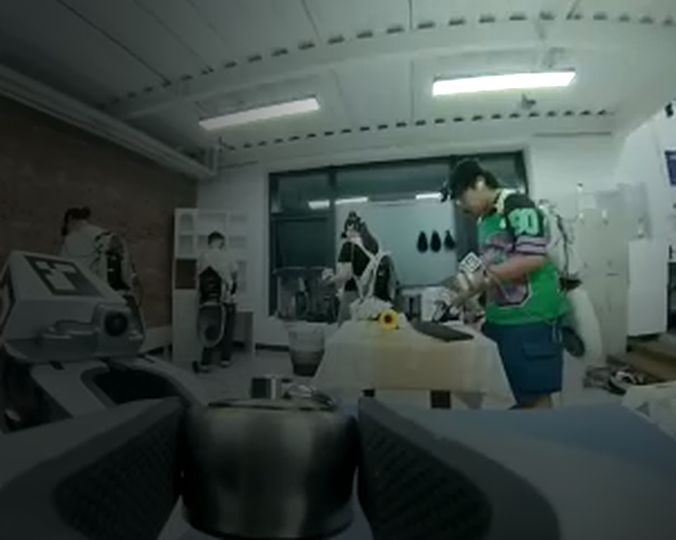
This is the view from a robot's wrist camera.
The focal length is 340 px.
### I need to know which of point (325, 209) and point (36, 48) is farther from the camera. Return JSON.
{"estimate": "point (325, 209)"}

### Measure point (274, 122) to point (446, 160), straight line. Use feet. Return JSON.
{"estimate_ft": 7.7}

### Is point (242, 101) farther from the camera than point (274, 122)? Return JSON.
{"estimate": false}

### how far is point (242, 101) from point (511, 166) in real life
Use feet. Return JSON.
{"estimate_ft": 11.5}

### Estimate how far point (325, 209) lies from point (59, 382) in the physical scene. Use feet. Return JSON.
{"estimate_ft": 15.1}

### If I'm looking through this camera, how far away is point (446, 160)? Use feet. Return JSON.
{"estimate_ft": 14.5}

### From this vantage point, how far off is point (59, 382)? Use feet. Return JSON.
{"estimate_ft": 0.5}

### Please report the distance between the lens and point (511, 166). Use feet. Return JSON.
{"estimate_ft": 13.9}

